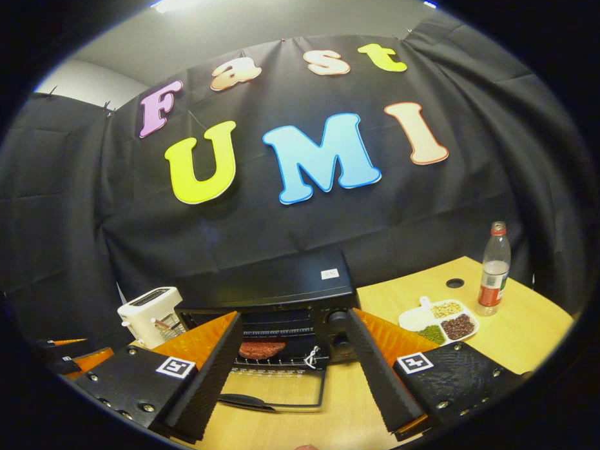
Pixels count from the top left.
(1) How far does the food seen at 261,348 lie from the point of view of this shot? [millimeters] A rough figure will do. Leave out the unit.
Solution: 314
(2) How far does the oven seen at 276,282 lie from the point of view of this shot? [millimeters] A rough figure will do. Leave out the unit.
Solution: 365
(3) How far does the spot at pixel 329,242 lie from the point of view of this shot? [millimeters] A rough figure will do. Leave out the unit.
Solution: 622
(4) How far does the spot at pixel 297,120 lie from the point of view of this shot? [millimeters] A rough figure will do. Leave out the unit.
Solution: 605
